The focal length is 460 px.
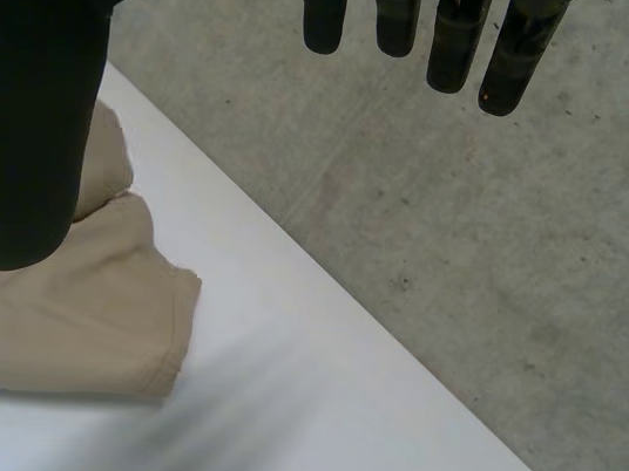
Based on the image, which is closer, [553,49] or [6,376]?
[6,376]

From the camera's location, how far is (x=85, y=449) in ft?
0.988

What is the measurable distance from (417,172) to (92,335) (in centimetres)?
48.6

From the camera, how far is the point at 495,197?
2.064 feet

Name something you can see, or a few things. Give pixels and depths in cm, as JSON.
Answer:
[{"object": "tan shorts", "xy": [63, 315], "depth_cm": 33.4}]

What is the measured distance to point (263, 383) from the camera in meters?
0.455

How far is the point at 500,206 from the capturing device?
62.9 centimetres

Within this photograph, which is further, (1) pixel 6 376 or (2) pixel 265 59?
(2) pixel 265 59

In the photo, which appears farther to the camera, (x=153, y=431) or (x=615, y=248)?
(x=615, y=248)

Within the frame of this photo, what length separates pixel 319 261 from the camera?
29.46 inches

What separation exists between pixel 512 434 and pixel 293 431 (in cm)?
38.9

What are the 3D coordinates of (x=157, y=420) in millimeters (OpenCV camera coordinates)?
(-118, 139, 351)

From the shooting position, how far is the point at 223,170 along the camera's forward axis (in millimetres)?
803

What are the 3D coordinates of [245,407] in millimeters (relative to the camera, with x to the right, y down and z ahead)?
(-61, 153, 416)

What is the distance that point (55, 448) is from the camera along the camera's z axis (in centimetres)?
29.1

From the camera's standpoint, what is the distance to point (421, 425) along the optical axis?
57.9 cm

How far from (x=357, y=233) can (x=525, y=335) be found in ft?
0.897

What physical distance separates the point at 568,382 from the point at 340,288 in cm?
33.2
